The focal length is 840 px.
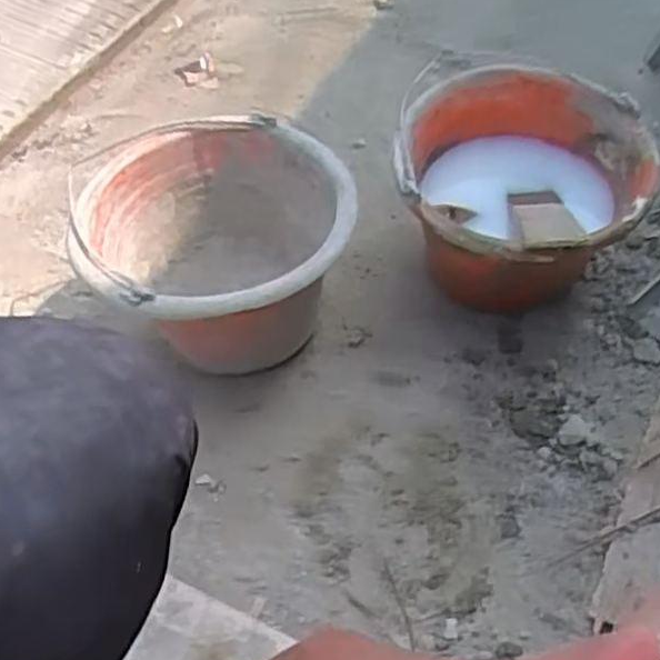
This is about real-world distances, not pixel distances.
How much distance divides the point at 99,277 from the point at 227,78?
0.501 meters

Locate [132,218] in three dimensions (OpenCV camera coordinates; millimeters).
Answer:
(-192, -109, 826)

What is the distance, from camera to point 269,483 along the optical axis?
75.6cm

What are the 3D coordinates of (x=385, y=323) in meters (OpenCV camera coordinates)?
(0.055, -0.006, 0.844)

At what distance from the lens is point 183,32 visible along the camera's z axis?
118.3 centimetres

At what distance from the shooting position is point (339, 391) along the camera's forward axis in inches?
31.29

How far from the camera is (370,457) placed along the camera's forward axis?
762mm

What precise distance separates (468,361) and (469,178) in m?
0.217

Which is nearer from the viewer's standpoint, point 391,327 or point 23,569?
point 23,569

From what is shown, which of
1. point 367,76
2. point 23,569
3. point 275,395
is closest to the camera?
point 23,569

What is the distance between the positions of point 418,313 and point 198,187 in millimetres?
254

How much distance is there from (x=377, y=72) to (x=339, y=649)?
932 millimetres

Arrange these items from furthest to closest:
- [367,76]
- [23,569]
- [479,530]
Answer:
[367,76], [479,530], [23,569]

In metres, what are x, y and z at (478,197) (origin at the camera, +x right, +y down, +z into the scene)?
(0.164, -0.147, 0.930)

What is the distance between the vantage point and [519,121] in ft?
2.825

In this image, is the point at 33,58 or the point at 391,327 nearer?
the point at 391,327

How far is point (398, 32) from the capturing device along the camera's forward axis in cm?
122.5

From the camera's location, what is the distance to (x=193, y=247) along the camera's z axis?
0.870 m

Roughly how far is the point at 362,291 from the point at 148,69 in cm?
51.2

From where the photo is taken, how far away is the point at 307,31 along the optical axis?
1238mm

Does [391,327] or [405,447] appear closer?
[405,447]

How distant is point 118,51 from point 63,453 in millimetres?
965

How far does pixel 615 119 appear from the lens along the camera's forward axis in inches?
33.01
